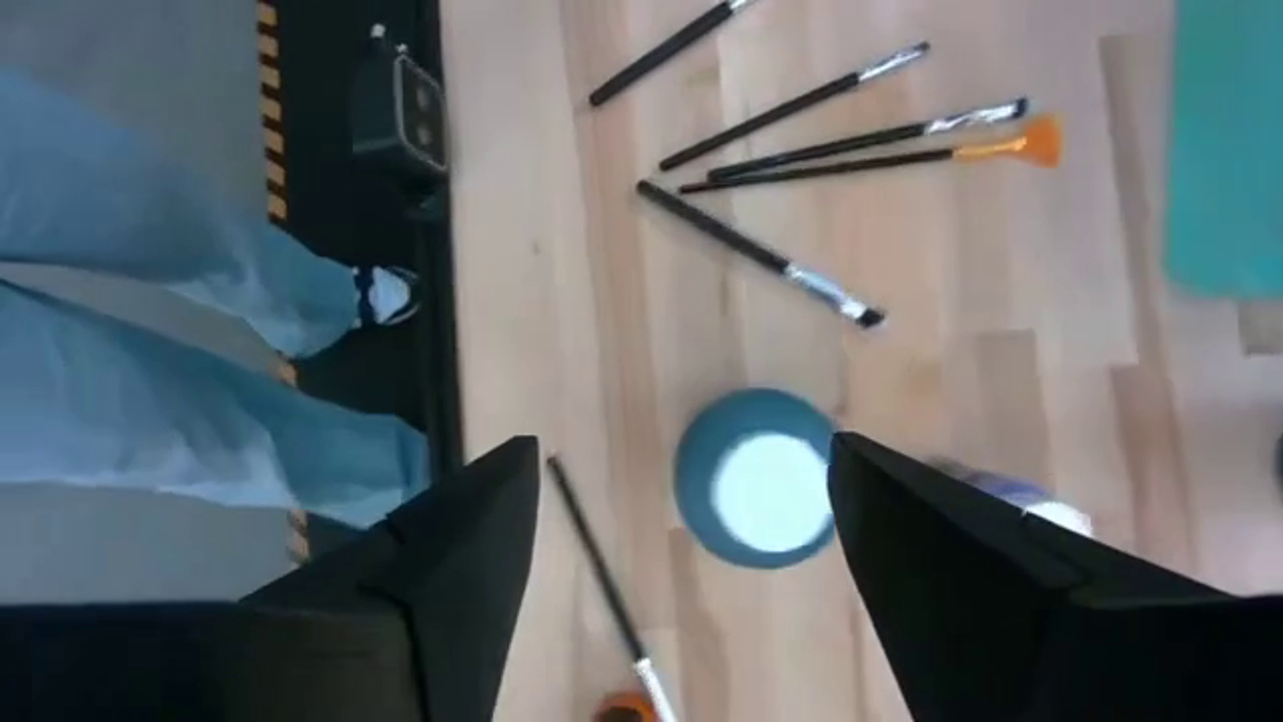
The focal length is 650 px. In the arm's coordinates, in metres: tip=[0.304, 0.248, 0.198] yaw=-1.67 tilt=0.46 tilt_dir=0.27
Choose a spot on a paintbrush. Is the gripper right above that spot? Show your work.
Paintbrush: at (852, 309)
Spot straight below the gripper: (734, 421)
Error right in the image ≈ 0.055 m
Error up in the image ≈ 0.053 m
Image right, in the arm's axes = (cos(yaw), sin(yaw)) = (cos(-1.67), sin(-1.67)) = (-0.099, -0.995)
Image up, in the arm's axes = (-sin(yaw), cos(yaw)) = (0.995, -0.099)
Move = error right × image right + error up × image up = 0.055 × (-0.099, -0.995) + 0.053 × (0.995, -0.099) = (0.047, -0.060) m
Goal = tip + move = (0.304, 0.248) + (0.047, -0.060) = (0.351, 0.188) m
Length of the move = √(0.047² + (-0.060)²) = 0.076 m
Lined up (within 0.02 m)? 0.076 ≥ 0.02, so no
